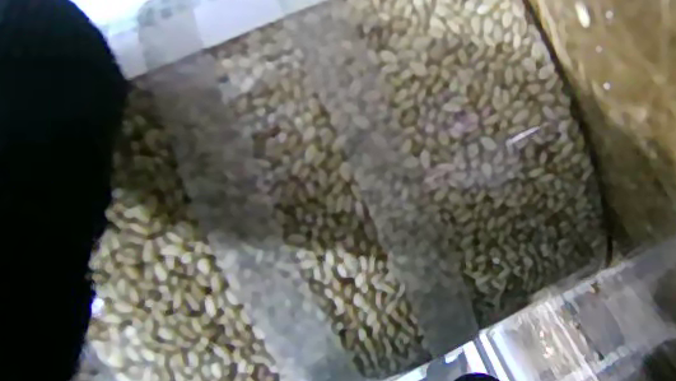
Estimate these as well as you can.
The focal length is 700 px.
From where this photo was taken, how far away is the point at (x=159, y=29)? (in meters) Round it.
about 0.10 metres
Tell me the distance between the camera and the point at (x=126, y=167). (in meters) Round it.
about 0.09 metres
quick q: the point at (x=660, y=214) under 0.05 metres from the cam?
no
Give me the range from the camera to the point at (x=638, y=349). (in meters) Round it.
about 0.12 metres
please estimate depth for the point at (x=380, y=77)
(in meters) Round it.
about 0.10 metres
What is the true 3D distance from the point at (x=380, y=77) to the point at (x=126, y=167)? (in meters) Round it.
about 0.04 metres
